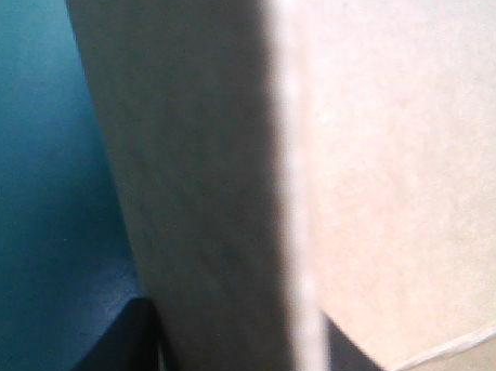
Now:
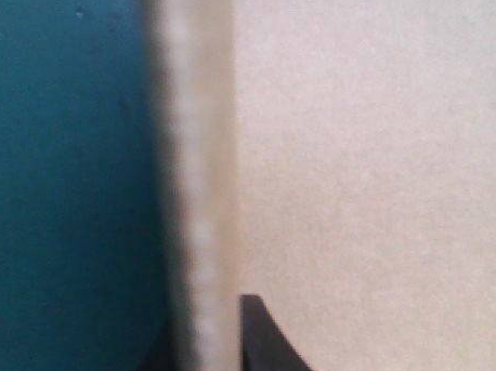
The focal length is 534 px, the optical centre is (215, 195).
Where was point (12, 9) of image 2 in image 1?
out of view
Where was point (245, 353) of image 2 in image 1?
on the gripper
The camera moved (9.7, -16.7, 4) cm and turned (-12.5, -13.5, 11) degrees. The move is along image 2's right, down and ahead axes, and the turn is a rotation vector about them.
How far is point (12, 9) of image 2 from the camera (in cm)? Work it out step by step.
Same point in image 1: out of view, so can't triangulate
Depth ≈ 15.3 cm
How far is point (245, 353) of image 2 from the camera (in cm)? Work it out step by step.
Same point in image 1: it moves with the camera, so can't triangulate
Depth ≈ 9.1 cm
